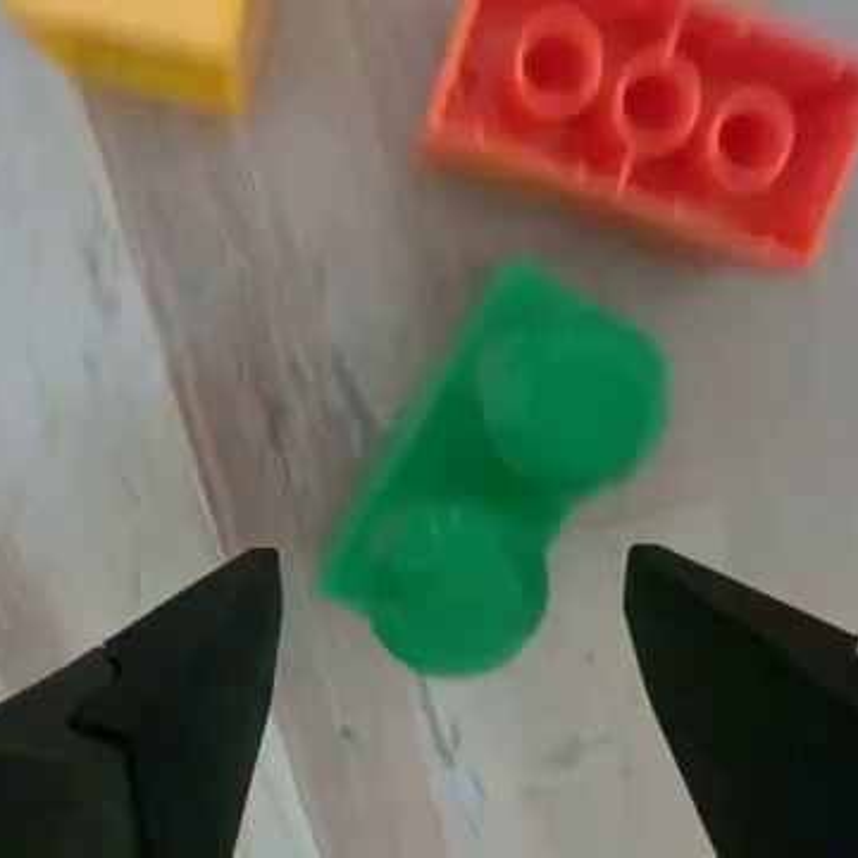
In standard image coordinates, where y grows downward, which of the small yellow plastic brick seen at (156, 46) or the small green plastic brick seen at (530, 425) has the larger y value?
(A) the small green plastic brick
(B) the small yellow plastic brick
A

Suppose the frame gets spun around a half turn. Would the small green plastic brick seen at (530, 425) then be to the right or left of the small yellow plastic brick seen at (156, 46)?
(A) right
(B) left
B

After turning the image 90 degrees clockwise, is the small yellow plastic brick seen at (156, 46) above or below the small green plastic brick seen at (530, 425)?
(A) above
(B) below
A

